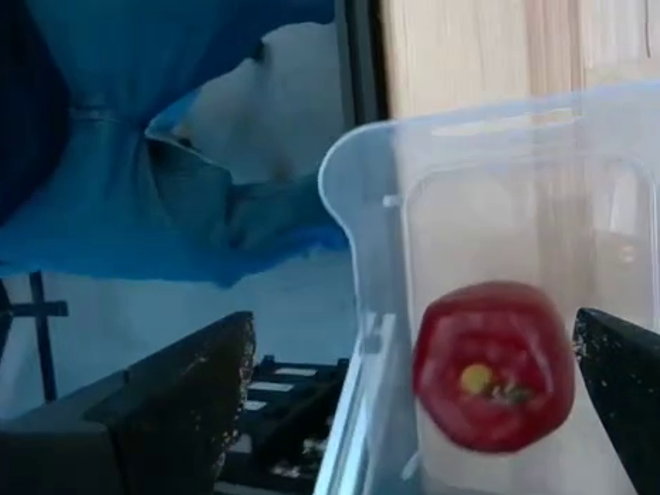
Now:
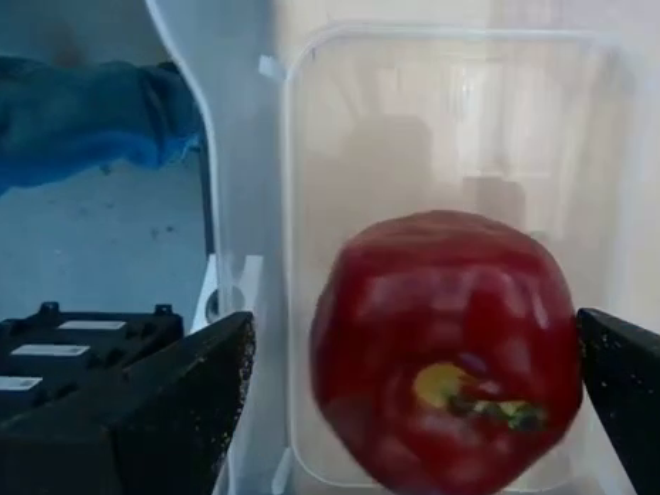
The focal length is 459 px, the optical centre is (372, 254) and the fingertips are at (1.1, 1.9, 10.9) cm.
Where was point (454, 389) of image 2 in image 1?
[485, 381]
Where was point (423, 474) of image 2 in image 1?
[473, 435]
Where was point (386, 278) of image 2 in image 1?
[446, 319]
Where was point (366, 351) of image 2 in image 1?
[434, 362]
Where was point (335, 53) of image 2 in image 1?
[434, 183]
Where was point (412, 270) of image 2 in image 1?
[460, 312]
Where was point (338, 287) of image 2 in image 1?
[423, 327]
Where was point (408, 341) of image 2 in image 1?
[457, 354]
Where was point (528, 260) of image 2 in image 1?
[532, 301]
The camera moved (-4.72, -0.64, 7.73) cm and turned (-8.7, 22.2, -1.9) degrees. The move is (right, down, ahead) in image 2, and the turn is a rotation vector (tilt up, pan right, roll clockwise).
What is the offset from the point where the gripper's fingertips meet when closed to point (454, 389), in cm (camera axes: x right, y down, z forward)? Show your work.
Same point in image 1: (485, 381)
Lens distortion: small
Without the rotation = (485, 381) rotated by (8.7, -22.2, 1.9) degrees = (301, 307)
Disparity in x = 301 − 454 = -153 px
Pixels from centre = 301 − 372 = -71 px
Depth = (focal length × move right − pixels from centre × move ahead) ÷ disparity = (459 × (-4.72) − (-71) × 7.73) ÷ (-153) = (-2166.48 − (-548.83)) ÷ (-153) = -1617.65 ÷ (-153) = 10.6 cm
Right of the camera = (x − centre x) × depth ÷ focal length = (454 − 372) × 10.6 ÷ 459 = 1.9 cm
Down from the camera = (y − centre y) × depth ÷ focal length = (389 − 254) × 10.6 ÷ 459 = 3.1 cm
Offset = (right, down, depth) − fingertips = (1.9, 3.1, 10.6) − (1.1, 1.9, 10.9) = (0.8, 1.2, -0.3) cm
Would the fingertips close on that exact spot? maybe
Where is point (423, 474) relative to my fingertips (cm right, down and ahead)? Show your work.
Same point in image 1: (473, 435)
Lens distortion: small
Without the rotation = (473, 435) rotated by (8.7, -22.2, 1.9) degrees = (287, 357)
Disparity in x = 287 − 423 = -136 px
Pixels from centre = 287 − 372 = -85 px
Depth = (focal length × move right − pixels from centre × move ahead) ÷ disparity = (459 × (-4.72) − (-85) × 7.73) ÷ (-136) = (-2166.48 − (-657.05)) ÷ (-136) = -1509.43 ÷ (-136) = 11.1 cm
Right of the camera = (x − centre x) × depth ÷ focal length = (423 − 372) × 11.1 ÷ 459 = 1.2 cm
Down from the camera = (y − centre y) × depth ÷ focal length = (474 − 254) × 11.1 ÷ 459 = 5.3 cm
Offset = (right, down, depth) − fingertips = (1.2, 5.3, 11.1) − (1.1, 1.9, 10.9) = (0.1, 3.4, 0.2) cm
Would the fingertips close on that exact spot? no
